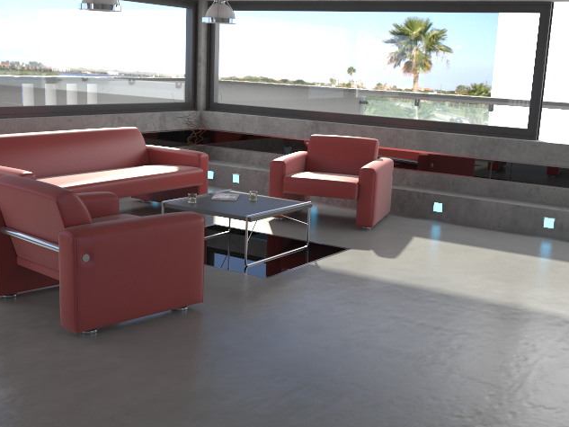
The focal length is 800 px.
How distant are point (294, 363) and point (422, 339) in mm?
976

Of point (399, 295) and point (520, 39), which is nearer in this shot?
point (399, 295)

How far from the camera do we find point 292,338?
5.00 m

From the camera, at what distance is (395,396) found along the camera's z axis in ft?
13.7

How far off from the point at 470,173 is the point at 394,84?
4.94 ft

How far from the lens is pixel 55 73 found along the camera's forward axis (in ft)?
30.4

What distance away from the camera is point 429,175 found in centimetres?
956

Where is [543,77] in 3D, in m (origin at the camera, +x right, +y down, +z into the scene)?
(2.85, -1.49, 8.80)

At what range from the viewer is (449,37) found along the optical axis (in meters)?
9.40

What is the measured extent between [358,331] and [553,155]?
4.53 m

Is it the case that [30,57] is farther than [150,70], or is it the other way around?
[150,70]

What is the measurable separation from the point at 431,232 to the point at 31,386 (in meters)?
5.26

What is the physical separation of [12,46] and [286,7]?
11.7 feet

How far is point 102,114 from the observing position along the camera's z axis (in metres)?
9.84

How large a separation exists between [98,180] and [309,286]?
2.57 m

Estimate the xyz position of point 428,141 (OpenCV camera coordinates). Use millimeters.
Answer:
(1713, -853, 9504)

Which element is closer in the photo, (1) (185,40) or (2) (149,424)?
(2) (149,424)

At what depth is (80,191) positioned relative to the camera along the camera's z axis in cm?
735

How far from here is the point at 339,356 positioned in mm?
4724

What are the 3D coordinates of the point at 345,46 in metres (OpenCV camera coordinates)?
(0.77, -2.11, 10.15)

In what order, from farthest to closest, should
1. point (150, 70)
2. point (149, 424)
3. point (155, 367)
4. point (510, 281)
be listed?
point (150, 70), point (510, 281), point (155, 367), point (149, 424)

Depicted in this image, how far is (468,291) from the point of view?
624 cm

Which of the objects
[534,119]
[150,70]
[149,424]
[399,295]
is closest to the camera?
[149,424]
